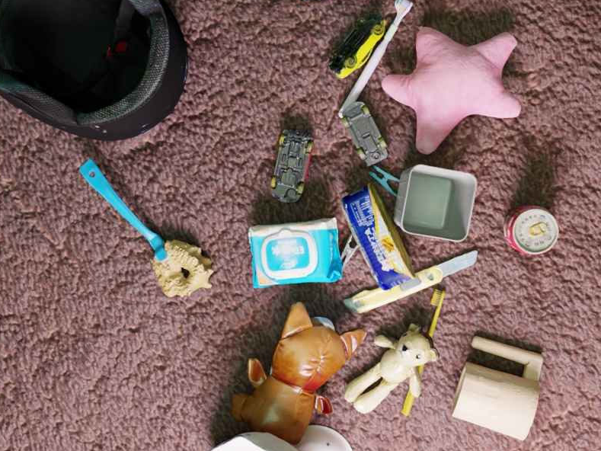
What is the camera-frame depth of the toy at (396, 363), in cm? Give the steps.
Edges: (414, 323), (362, 413)
Physical size parallel to the image plane ≈ 14.8 cm
Apparent size = √((414 − 362)² + (413 − 323)²) = 104 px
Focal length ≈ 700 px
Distance = focal length × physical size / apparent size = 700 × 14.8 / 104 = 99.6 cm
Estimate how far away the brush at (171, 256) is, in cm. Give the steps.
Edges: (91, 159), (186, 295)
Physical size parallel to the image plane ≈ 24.3 cm
Apparent size = √((186 − 91)² + (295 − 159)²) = 166 px
Distance = focal length × physical size / apparent size = 700 × 24.3 / 166 = 102.5 cm
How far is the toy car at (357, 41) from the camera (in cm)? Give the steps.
Edges: (382, 16), (336, 74)
Physical size parallel to the image plane ≈ 10.5 cm
Apparent size = √((382 − 336)² + (74 − 16)²) = 74 px
Distance = focal length × physical size / apparent size = 700 × 10.5 / 74 = 99.3 cm
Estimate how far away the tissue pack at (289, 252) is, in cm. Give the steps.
Edges: (251, 262), (340, 253)
Physical size parallel to the image plane ≈ 12.5 cm
Apparent size = √((340 − 251)² + (262 − 253)²) = 89 px
Distance = focal length × physical size / apparent size = 700 × 12.5 / 89 = 98.3 cm
